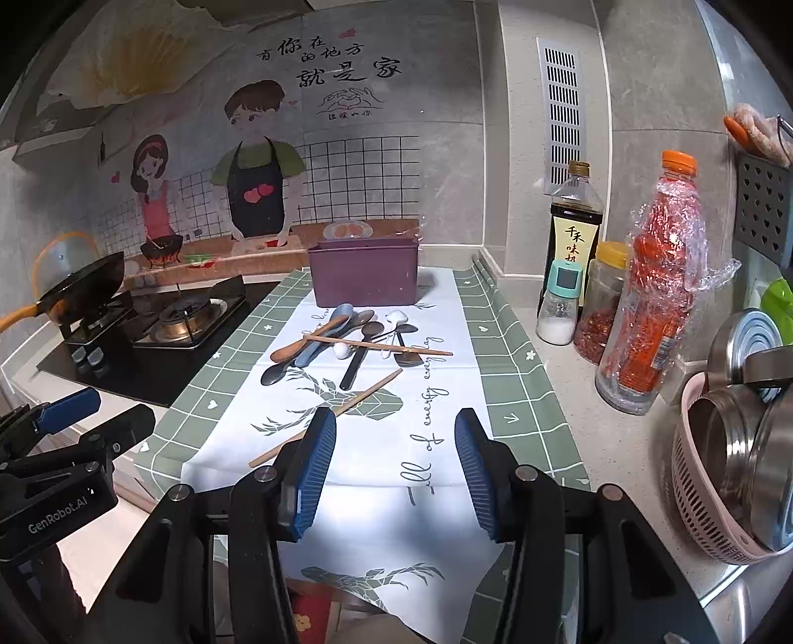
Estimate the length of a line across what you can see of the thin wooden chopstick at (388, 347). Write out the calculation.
Real size ≈ 20.8 cm
Edges: (303, 337), (452, 355)
Apparent size = √((452 − 303)² + (355 − 337)²) = 150 px
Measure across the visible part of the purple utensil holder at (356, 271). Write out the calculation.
Real size ≈ 17.8 cm
Edges: (311, 274), (416, 271)
Apparent size = √((416 − 311)² + (274 − 271)²) = 105 px
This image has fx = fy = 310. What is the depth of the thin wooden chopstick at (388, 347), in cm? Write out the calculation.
Distance = focal length × real size / apparent size = 310 × 20.8 / 150 = 43.0 cm
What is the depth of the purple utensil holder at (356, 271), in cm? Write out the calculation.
Distance = focal length × real size / apparent size = 310 × 17.8 / 105 = 52.6 cm
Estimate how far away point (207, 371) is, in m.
0.375
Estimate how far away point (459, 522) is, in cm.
18.7
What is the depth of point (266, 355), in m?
0.412
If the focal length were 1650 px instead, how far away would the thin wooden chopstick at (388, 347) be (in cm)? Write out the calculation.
Distance = focal length × real size / apparent size = 1650 × 20.8 / 150 = 228.8 cm
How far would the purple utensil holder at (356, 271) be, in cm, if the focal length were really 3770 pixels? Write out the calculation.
Distance = focal length × real size / apparent size = 3770 × 17.8 / 105 = 639.1 cm
